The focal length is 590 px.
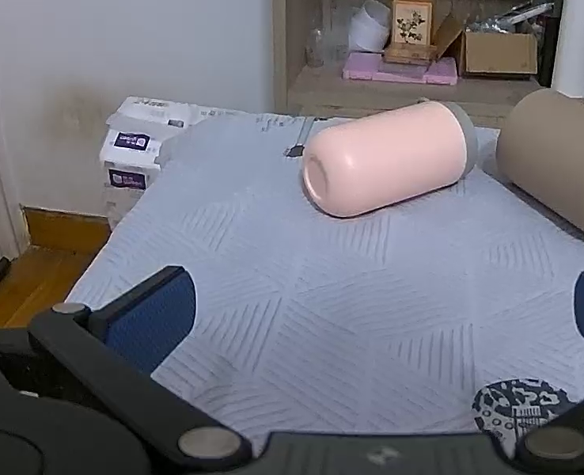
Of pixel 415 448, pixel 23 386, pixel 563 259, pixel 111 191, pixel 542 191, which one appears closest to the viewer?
pixel 415 448

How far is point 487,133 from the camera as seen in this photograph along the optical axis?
0.500m

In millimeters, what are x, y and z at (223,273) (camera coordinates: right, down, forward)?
(-40, 21, 341)

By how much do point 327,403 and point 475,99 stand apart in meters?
0.651

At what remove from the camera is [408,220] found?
1.261ft

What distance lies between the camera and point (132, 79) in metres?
1.279

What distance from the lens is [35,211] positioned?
1.551 meters

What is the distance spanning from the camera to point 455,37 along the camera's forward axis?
869 mm

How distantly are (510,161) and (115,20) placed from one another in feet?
3.529

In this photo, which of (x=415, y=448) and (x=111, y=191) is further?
(x=111, y=191)

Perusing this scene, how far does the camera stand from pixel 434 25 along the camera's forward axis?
961 millimetres

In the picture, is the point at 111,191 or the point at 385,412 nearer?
the point at 385,412

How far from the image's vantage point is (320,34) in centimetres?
91.9

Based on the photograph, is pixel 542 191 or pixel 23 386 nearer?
pixel 23 386

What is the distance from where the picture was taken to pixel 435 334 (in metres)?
0.293

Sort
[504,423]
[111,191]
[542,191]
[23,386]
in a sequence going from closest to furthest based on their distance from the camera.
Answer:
[23,386] → [504,423] → [542,191] → [111,191]

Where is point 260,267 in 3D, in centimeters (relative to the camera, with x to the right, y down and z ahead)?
(-1.8, 1.8, 34.6)

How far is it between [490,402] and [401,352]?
0.051 metres

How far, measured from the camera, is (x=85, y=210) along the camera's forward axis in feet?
4.984

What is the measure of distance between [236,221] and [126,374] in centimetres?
30.9

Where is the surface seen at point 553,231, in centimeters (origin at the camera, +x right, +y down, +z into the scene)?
(17.2, 0.0, 36.4)

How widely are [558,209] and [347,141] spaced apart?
0.482 ft

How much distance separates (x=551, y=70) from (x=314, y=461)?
903 mm
